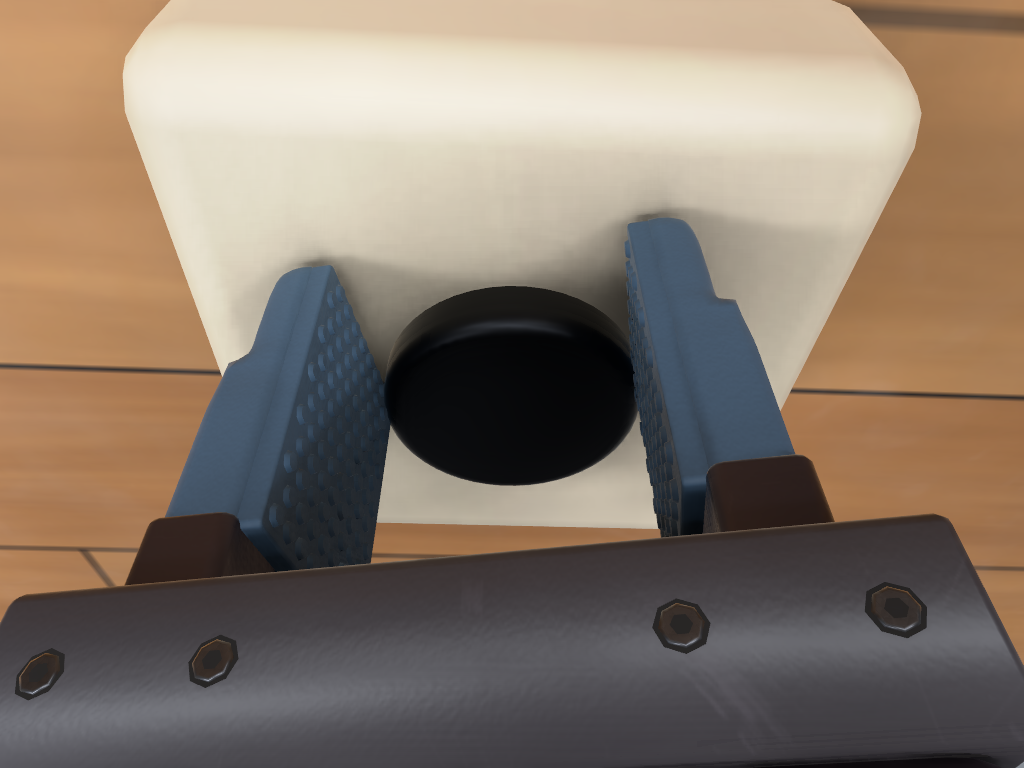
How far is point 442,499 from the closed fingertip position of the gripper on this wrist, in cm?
6.5

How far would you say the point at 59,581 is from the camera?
0.368 meters

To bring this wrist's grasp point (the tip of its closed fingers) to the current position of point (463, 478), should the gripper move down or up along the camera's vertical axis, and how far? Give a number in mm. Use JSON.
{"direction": "down", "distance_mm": 32}

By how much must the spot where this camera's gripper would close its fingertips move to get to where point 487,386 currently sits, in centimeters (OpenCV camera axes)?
(-0.2, 1.2, 0.2)

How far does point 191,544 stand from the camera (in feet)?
0.267

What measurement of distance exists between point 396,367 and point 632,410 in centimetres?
4.7

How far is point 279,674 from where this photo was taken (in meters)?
0.064

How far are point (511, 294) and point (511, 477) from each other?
0.047 meters

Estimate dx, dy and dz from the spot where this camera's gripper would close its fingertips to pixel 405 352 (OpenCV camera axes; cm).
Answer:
(-1.7, 0.5, -0.1)

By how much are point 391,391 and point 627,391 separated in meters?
0.046

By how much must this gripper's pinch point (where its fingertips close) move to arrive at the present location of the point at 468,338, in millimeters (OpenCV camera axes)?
(-5, 3, -7)

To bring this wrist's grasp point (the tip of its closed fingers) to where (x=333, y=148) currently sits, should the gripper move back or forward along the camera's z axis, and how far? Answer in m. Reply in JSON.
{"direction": "back", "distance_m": 0.023}

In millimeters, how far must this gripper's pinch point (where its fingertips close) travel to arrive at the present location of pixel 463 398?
16

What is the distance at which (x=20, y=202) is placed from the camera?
200 millimetres

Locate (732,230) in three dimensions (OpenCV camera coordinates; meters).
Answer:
(0.038, -0.026, 0.119)

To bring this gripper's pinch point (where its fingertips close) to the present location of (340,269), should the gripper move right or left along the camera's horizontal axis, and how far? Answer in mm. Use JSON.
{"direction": "left", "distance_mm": 28}

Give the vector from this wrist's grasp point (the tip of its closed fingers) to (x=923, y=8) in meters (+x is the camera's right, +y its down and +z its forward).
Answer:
(0.099, -0.077, 0.033)

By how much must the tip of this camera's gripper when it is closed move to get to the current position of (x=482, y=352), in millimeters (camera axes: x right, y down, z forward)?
(-2, 5, -5)

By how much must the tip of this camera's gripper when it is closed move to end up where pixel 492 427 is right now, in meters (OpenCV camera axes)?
(-0.001, 0.020, 0.011)

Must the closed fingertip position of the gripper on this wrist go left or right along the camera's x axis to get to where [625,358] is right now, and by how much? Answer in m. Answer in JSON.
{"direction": "right", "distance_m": 0.024}
